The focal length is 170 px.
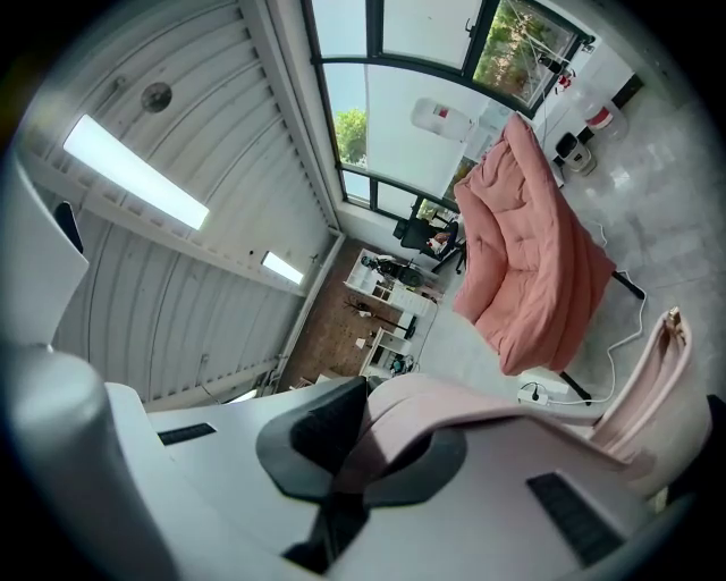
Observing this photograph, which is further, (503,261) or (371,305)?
(371,305)

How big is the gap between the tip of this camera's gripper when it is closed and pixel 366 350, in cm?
496.9

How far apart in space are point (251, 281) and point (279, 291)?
3.337ft

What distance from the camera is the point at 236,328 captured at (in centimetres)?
291.2

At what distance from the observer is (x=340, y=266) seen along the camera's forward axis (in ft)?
17.12

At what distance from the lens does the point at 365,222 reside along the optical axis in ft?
13.90

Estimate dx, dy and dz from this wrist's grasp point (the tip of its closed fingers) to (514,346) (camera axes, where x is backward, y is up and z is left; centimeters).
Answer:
(-34.6, -12.1, -49.8)

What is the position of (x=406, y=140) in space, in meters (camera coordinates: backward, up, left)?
(-2.048, 2.286, -0.623)

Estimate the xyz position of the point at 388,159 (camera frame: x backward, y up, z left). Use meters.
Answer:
(-2.544, 2.317, -0.410)

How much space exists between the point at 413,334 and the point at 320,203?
4133 mm

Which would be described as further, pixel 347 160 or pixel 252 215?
pixel 347 160

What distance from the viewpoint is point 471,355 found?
1737 millimetres

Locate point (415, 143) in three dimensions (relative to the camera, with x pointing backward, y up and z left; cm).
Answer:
(-204.9, 223.2, -75.7)

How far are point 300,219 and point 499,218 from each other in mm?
3675

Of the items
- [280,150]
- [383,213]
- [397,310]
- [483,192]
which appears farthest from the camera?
[397,310]

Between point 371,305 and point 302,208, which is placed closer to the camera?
point 302,208

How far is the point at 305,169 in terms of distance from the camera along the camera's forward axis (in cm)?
282.1

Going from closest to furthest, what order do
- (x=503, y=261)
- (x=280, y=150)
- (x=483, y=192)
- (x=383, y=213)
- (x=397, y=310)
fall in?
(x=483, y=192)
(x=503, y=261)
(x=280, y=150)
(x=383, y=213)
(x=397, y=310)

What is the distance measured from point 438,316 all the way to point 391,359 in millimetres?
1977

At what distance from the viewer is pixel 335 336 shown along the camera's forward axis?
4937 mm

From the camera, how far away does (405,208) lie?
11.711ft

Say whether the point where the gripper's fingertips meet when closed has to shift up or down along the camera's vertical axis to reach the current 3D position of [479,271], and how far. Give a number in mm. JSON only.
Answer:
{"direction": "up", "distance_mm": 186}

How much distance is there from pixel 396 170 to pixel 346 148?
1.02 meters

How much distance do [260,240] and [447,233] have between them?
3.11 meters

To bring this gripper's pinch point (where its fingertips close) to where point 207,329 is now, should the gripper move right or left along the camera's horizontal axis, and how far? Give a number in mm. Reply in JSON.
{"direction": "left", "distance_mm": 2551}

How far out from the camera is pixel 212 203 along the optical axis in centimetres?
157.4

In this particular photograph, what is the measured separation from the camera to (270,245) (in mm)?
2976
